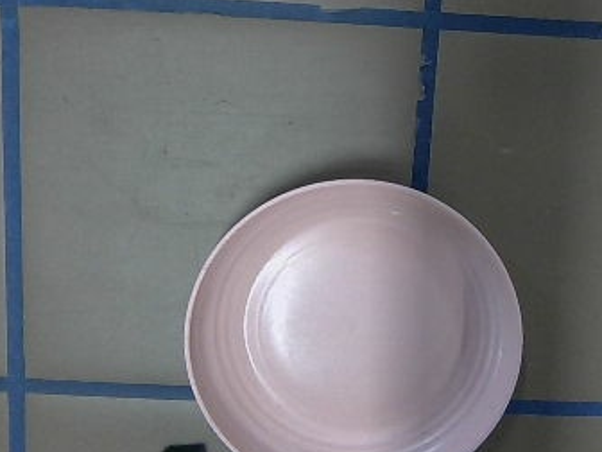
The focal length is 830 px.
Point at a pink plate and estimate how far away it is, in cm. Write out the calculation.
Position in the image: (355, 314)
Endpoints: (187, 339), (520, 339)
Span in the image = 520 − 187 = 333 px
Real span ≈ 20.4 cm
Depth = focal length × real span / span in the image = 830 × 20.4 / 333 = 50.8 cm
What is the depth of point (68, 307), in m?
0.51
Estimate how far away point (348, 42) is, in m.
0.49
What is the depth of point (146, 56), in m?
0.49
